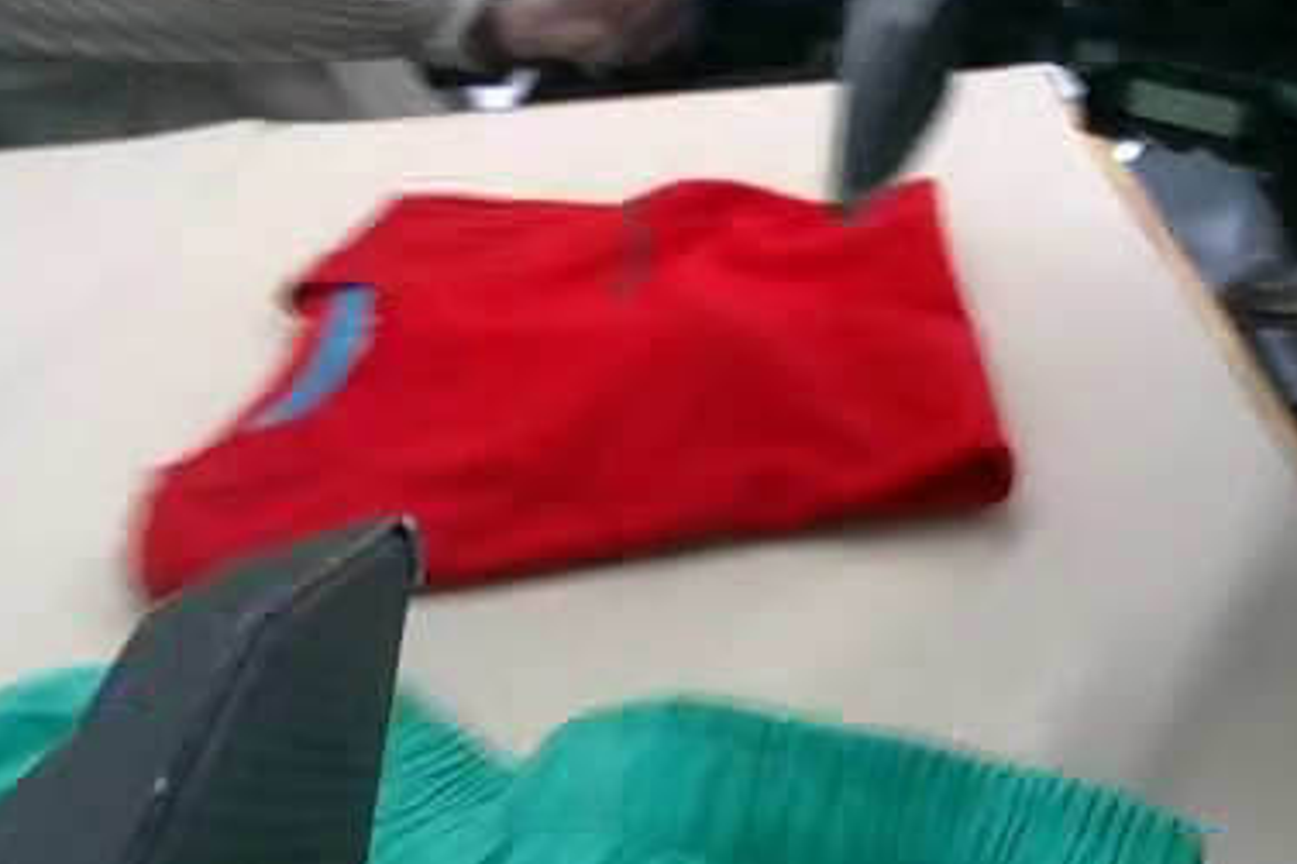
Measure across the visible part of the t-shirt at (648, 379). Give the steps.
Actual size ~ 21.9 cm
Opposite edges: (257, 399), (982, 362)
Size in the image = sqrt((982 - 257)**2 + (399 - 362)**2) = 726 px
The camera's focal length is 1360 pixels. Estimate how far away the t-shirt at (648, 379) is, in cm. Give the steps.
Distance from the camera = focal length * actual size / size in the image = 1360 * 21.9 / 726 = 41.0 cm
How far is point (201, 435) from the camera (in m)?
0.419
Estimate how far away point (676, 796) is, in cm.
23.5
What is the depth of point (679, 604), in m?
0.318
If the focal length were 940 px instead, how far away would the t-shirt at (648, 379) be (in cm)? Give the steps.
Distance from the camera = focal length * actual size / size in the image = 940 * 21.9 / 726 = 28.4 cm
